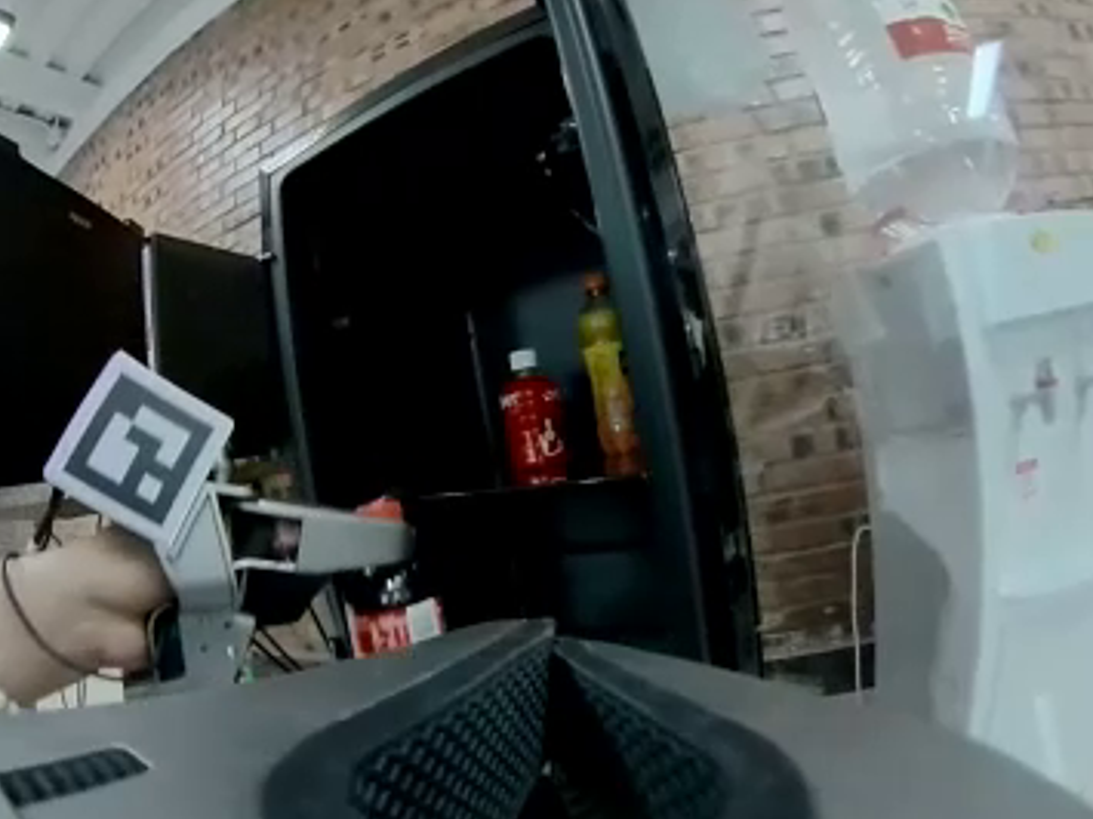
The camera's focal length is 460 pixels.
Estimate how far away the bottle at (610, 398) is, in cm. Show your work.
Real size ≈ 24.1 cm
Edge pixels: (588, 275), (624, 475)
Apparent size = √((624 - 588)² + (475 - 275)²) = 203 px
Depth = focal length · real size / apparent size = 460 · 24.1 / 203 = 54.6 cm
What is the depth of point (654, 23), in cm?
23.0
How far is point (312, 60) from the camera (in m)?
1.192
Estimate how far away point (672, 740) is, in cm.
6.7
